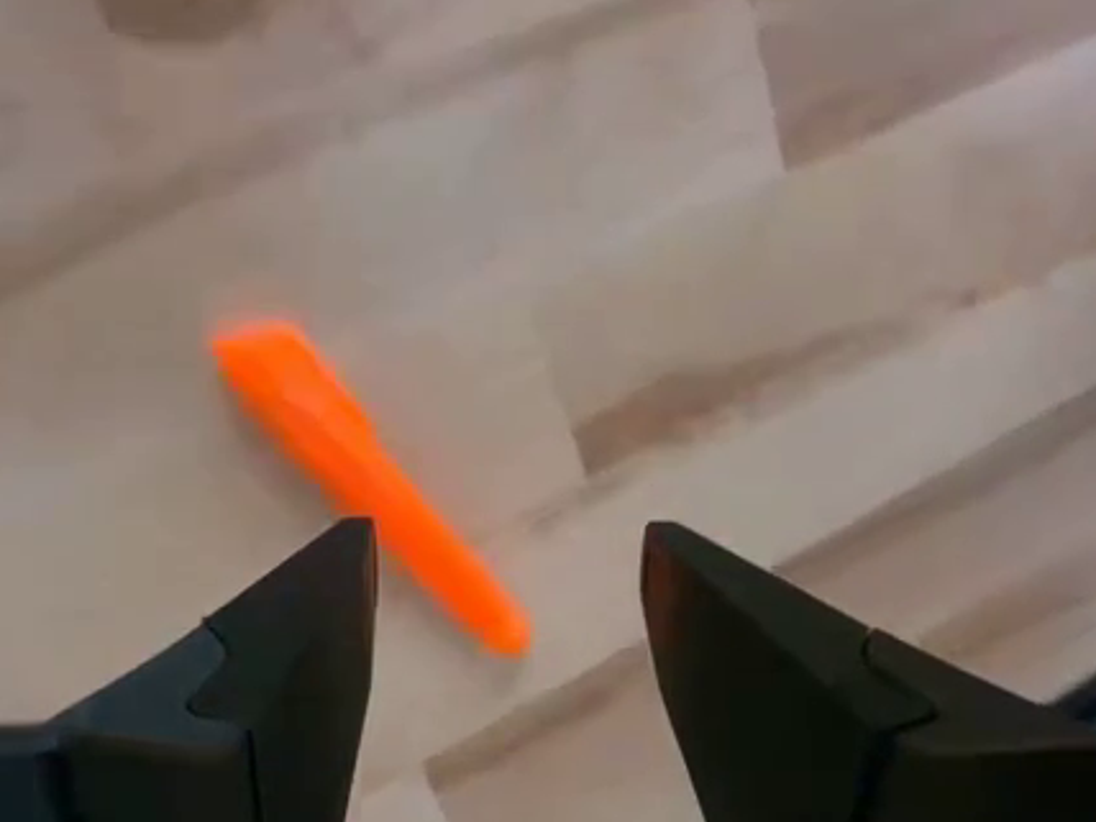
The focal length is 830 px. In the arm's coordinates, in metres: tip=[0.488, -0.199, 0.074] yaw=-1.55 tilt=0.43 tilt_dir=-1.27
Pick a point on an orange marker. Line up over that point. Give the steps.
Orange marker: pixel (280, 377)
Going straight down, the gripper lands at: (389, 461)
Error right in the image ≈ -0.020 m
Error up in the image ≈ 0.018 m
Image right, in the arm's axes = (cos(yaw), sin(yaw)) = (cos(-1.55), sin(-1.55)) = (0.021, -1.000)
Image up, in the arm's axes = (-sin(yaw), cos(yaw)) = (1.000, 0.021)
Move = error right × image right + error up × image up = -0.020 × (0.021, -1.000) + 0.018 × (1.000, 0.021) = (0.018, 0.020) m
New position = tip + move = (0.488, -0.199) + (0.018, 0.020) = (0.506, -0.179) m
Length of the move = √(0.018² + 0.020²) = 0.027 m
Lined up already (within 0.02 m)? 0.027 ≥ 0.02, so no
